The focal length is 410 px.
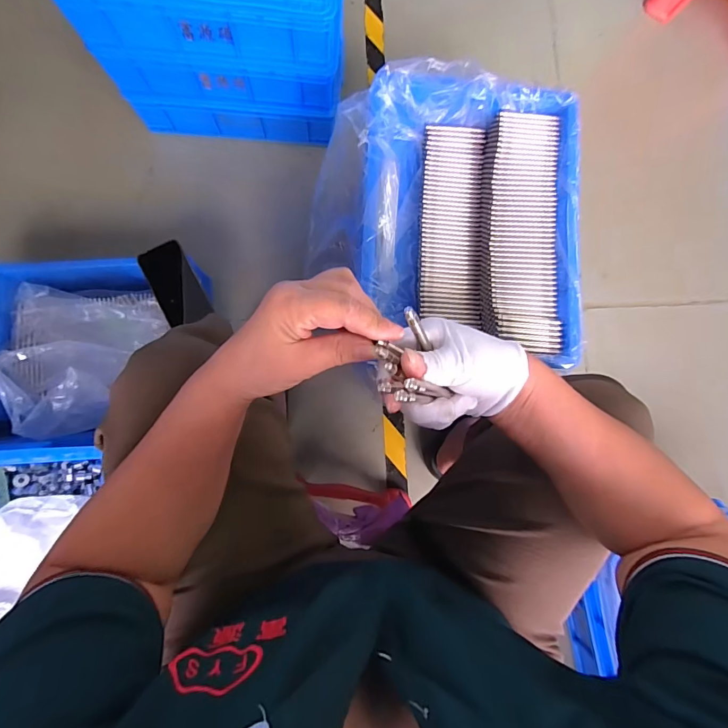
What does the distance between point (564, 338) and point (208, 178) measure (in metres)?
0.746

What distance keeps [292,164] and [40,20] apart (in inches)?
27.95

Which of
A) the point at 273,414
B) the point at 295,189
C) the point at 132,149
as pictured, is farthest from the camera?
the point at 132,149

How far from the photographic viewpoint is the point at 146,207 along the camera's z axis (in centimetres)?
82.0

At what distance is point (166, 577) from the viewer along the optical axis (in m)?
0.337

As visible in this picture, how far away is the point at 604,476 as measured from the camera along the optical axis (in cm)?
32.6

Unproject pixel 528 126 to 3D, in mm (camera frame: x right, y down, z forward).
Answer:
(246, -355, 592)

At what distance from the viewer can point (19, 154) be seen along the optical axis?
2.910 feet

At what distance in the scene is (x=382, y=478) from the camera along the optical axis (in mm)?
830

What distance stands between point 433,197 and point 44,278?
0.694 meters

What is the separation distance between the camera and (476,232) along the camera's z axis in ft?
2.061

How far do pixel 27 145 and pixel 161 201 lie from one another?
0.378 m

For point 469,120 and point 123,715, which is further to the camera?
point 469,120

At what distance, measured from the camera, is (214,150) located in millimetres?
826

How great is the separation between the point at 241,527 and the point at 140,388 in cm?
16.1

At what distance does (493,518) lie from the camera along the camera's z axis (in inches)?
16.56

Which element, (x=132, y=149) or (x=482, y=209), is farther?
(x=132, y=149)

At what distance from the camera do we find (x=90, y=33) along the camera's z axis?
607mm

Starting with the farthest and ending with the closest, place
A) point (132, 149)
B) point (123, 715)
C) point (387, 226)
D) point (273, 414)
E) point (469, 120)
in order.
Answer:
1. point (132, 149)
2. point (469, 120)
3. point (387, 226)
4. point (273, 414)
5. point (123, 715)

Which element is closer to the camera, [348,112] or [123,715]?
[123,715]

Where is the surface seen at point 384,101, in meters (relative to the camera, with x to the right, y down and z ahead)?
(0.029, -0.364, 0.550)

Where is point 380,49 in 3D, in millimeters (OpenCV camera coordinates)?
(37, -702, 880)

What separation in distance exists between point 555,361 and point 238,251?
657 millimetres
